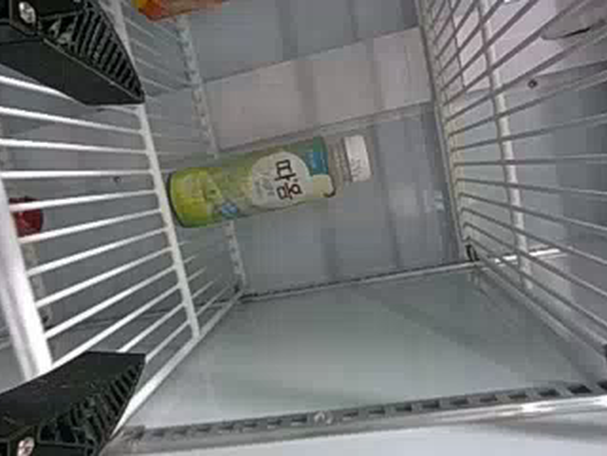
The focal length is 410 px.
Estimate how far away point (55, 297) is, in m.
0.217
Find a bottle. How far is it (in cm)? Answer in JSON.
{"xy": [277, 177], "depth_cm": 34.5}
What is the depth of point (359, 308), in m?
0.396
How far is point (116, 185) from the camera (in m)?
0.547
